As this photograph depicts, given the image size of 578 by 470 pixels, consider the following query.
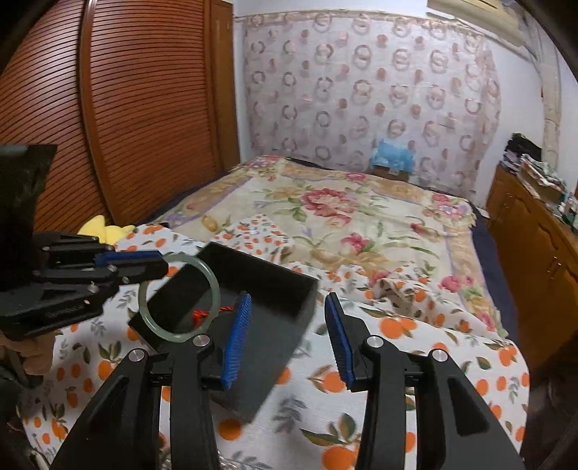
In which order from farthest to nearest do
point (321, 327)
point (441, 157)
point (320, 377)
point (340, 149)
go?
point (340, 149) → point (441, 157) → point (321, 327) → point (320, 377)

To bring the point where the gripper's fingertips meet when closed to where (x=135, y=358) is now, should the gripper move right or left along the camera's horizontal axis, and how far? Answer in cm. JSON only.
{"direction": "left", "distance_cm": 5.8}

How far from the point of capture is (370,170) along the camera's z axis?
168.9 cm

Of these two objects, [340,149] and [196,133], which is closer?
[196,133]

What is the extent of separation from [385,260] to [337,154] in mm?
1454

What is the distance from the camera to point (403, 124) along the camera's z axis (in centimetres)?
145.1

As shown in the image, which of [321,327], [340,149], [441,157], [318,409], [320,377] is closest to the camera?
[318,409]

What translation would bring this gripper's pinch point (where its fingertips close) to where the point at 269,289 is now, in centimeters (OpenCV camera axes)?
(-2.0, 0.9, 9.0)

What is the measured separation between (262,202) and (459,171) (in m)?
1.64

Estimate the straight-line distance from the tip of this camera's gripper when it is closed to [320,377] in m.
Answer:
0.10

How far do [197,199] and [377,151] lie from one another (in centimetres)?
149.8

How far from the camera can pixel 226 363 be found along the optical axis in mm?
70

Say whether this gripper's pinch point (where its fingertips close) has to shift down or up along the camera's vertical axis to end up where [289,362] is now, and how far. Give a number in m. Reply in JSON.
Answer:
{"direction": "down", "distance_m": 0.072}

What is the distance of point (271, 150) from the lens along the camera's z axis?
6.795 feet

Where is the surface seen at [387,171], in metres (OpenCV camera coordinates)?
(0.779, -0.568, 1.554)

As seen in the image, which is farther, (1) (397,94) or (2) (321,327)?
(1) (397,94)

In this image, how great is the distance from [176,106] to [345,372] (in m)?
1.17

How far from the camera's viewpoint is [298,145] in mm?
1938

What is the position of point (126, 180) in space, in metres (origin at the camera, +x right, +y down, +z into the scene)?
(-0.668, -0.262, 0.715)

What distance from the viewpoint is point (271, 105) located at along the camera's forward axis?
5.850 feet

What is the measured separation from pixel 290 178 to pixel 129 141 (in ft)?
2.81

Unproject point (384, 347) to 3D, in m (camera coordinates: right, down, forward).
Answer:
(0.036, 0.039, 0.071)

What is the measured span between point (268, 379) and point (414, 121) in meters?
1.96

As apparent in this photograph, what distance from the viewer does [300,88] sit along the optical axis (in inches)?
62.56

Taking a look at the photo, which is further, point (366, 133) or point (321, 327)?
point (366, 133)

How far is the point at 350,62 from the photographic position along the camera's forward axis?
1292mm

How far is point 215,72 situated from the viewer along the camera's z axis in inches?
36.14
